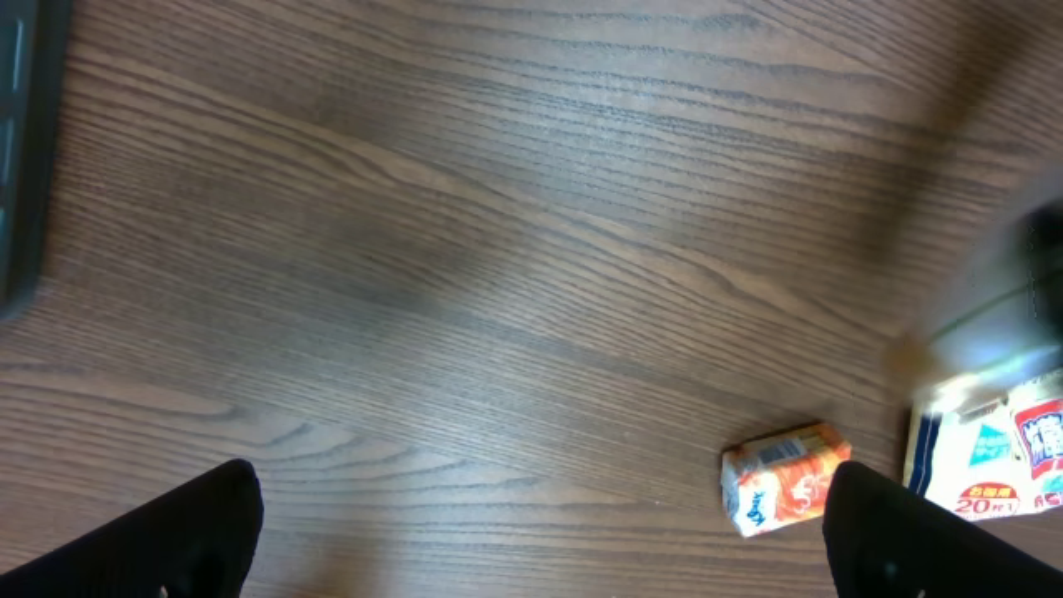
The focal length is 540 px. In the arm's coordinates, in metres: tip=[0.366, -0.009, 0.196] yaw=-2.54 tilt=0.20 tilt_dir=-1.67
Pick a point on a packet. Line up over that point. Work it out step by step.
Packet: pixel (776, 474)
Where the gripper would land: (482, 249)
Error right in the picture ≈ 0.171 m
Error up in the picture ≈ -0.134 m
Picture right, in the arm's axes = (cos(yaw), sin(yaw)) = (cos(-2.54), sin(-2.54)) = (-0.824, -0.566)
Picture up, in the arm's axes = (-sin(yaw), cos(yaw)) = (0.566, -0.824)
Move = error right · picture right + error up · picture up = 0.171 · (-0.824, -0.566) + (-0.134) · (0.566, -0.824) = (-0.217, 0.014) m
Target = tip + move = (0.366, -0.009) + (-0.217, 0.014) = (0.149, 0.005) m
Length of the move = √((-0.217)² + 0.014²) = 0.217 m
Lined up before moving (within 0.02 m)? 0.217 ≥ 0.02, so no
